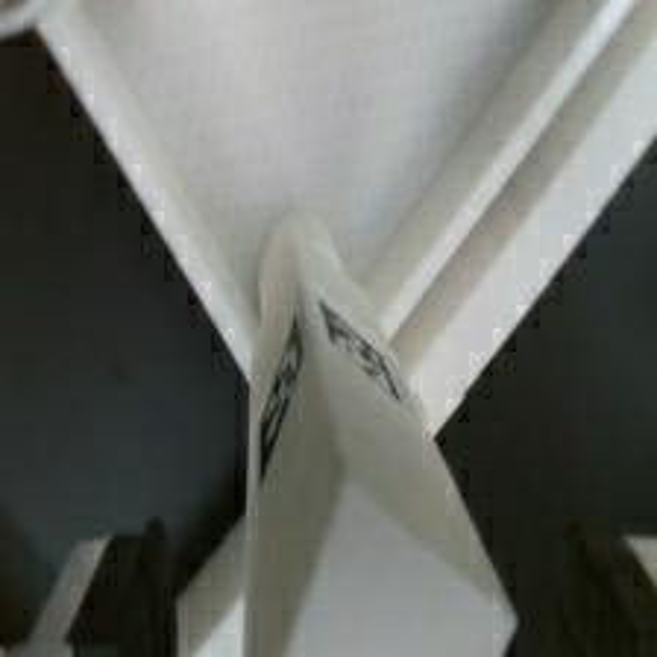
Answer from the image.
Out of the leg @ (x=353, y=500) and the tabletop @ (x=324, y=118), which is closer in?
The leg
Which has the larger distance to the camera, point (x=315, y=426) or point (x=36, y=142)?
Point (x=36, y=142)
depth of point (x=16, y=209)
17.1 centimetres
